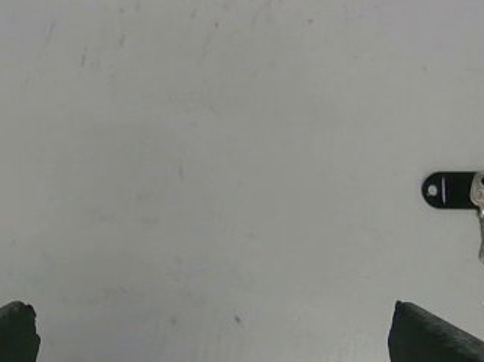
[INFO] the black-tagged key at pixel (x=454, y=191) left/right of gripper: right
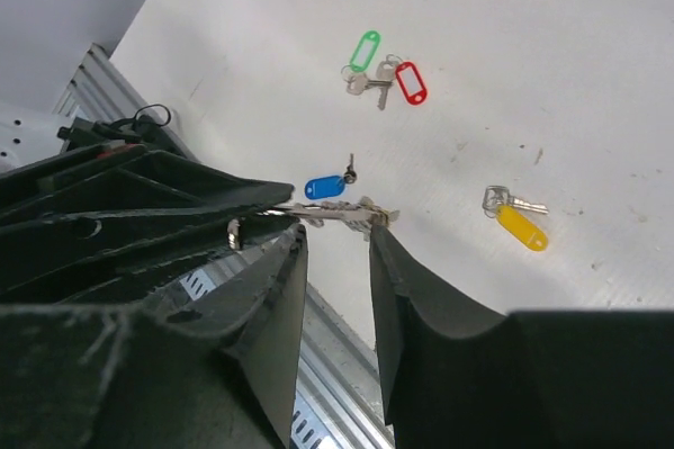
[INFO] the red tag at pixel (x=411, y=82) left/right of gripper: right
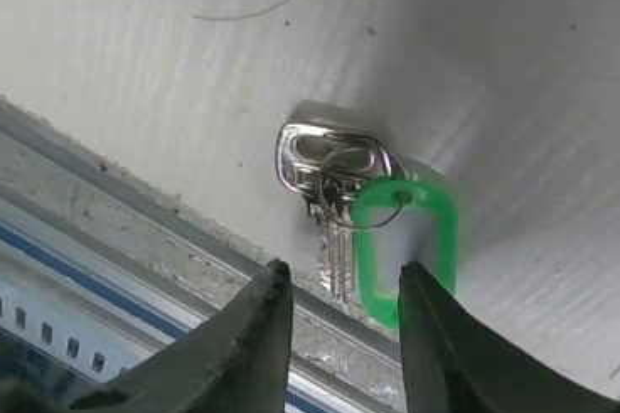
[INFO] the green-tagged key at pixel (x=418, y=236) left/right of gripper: right
